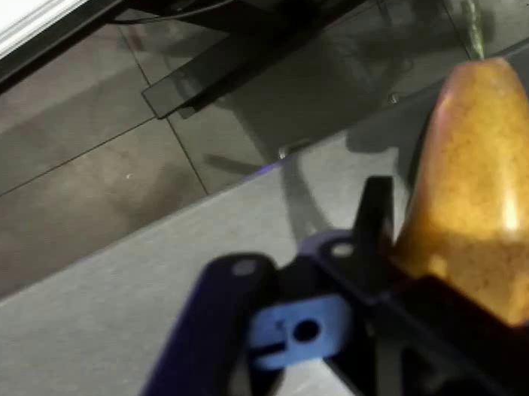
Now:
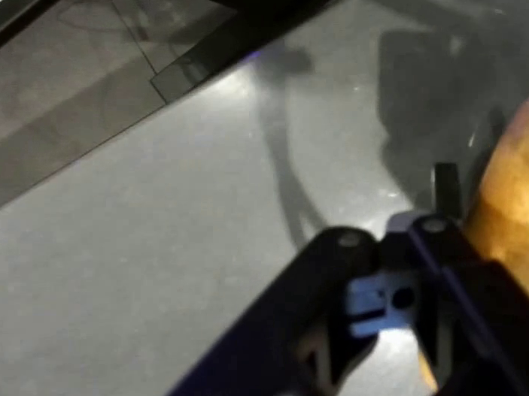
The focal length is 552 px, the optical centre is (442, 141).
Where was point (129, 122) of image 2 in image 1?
[118, 130]
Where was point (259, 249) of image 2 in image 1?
hidden
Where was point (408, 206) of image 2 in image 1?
hidden
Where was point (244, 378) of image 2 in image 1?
on the gripper
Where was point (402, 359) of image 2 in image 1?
out of view
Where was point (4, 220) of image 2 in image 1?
out of view
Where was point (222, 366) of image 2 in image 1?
on the gripper
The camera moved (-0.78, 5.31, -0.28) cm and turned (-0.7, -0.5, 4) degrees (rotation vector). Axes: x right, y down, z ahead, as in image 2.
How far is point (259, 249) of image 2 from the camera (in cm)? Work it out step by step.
In image 1: hidden, so can't triangulate
Depth ≈ 20.8 cm
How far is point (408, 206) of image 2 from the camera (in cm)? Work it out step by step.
In image 1: hidden, so can't triangulate
Depth ≈ 20.5 cm
